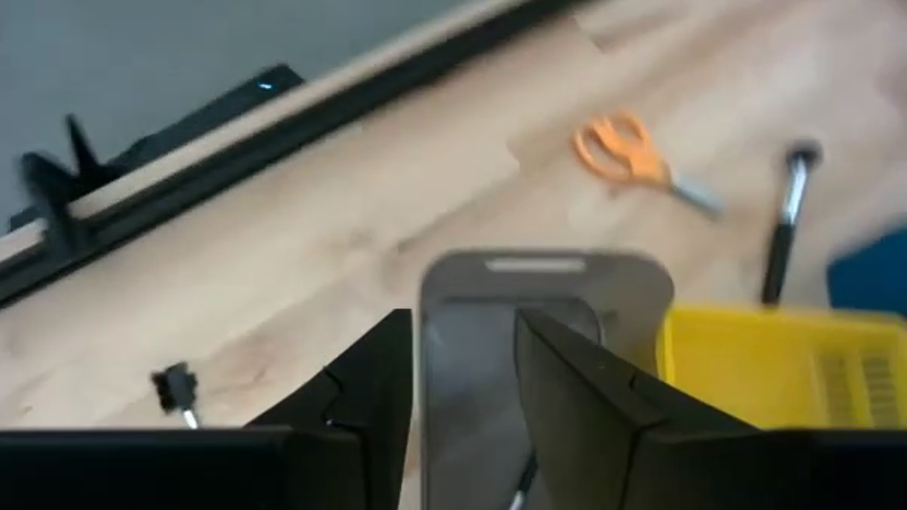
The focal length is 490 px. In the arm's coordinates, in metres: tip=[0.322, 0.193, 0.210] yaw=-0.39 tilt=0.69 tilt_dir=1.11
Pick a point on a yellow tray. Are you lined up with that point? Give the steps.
Yellow tray: pixel (794, 370)
Going straight down, the gripper lands at: (421, 390)
Error right in the picture ≈ 0.258 m
Error up in the picture ≈ 0.014 m
Picture right, in the arm's axes = (cos(yaw), sin(yaw)) = (cos(-0.39), sin(-0.39)) = (0.925, -0.380)
Picture up, in the arm's axes = (-sin(yaw), cos(yaw)) = (0.380, 0.925)
Move = error right × picture right + error up × picture up = 0.258 × (0.925, -0.380) + 0.014 × (0.380, 0.925) = (0.244, -0.085) m
Goal = tip + move = (0.322, 0.193) + (0.244, -0.085) = (0.566, 0.108) m
Distance to move = √(0.244² + (-0.085)²) = 0.258 m
Lined up (within 0.02 m)? 0.258 ≥ 0.02, so no
